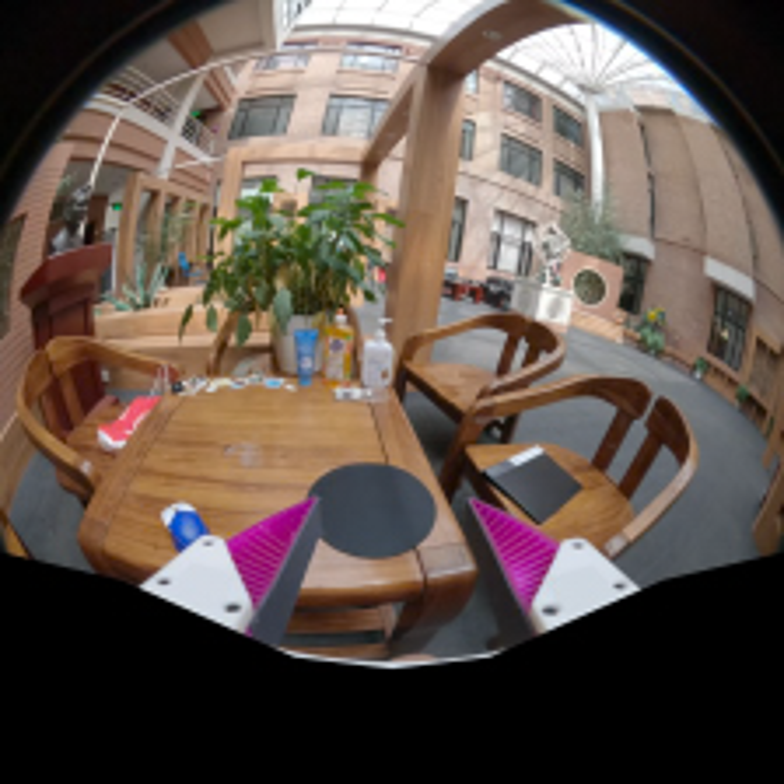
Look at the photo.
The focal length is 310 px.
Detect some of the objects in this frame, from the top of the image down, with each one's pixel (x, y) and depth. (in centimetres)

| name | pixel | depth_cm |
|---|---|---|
| green potted plant | [593, 229] | 580.2 |
| yellow bottle | [337, 334] | 80.1 |
| white pump bottle | [376, 369] | 86.9 |
| wooden chair | [456, 390] | 133.1 |
| black notebook | [533, 481] | 79.9 |
| black round mat | [372, 512] | 46.3 |
| wooden chair | [603, 516] | 68.6 |
| blue and white tube | [183, 523] | 32.7 |

